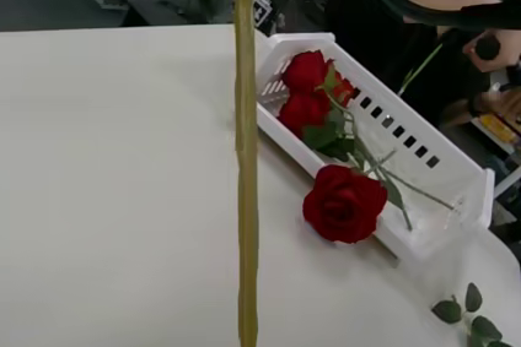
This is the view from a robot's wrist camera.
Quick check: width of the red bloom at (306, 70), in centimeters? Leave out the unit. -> 7.3
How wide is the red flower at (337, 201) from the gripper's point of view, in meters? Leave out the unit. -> 0.081
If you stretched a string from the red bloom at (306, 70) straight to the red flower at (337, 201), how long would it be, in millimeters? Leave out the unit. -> 240
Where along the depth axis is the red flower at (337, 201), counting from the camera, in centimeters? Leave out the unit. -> 55.5
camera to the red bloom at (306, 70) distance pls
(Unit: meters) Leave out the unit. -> 0.709
